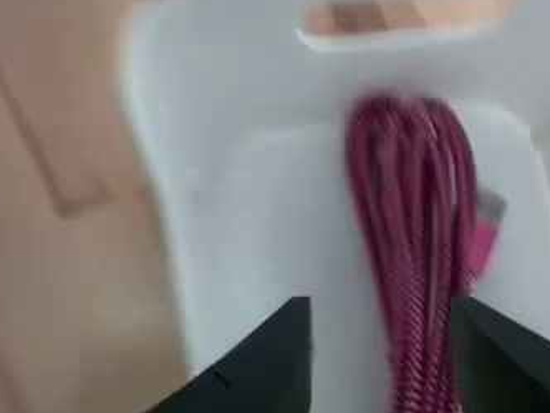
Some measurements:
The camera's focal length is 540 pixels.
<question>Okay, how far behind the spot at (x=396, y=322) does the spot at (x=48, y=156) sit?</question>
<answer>Approx. 3.1 centimeters.</answer>
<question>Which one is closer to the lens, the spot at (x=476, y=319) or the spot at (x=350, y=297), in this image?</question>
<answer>The spot at (x=476, y=319).</answer>
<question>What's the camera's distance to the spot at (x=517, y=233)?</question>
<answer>Approx. 18.2 centimeters.</answer>
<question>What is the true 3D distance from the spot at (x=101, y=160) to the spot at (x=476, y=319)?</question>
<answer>Approx. 13.4 centimeters.</answer>
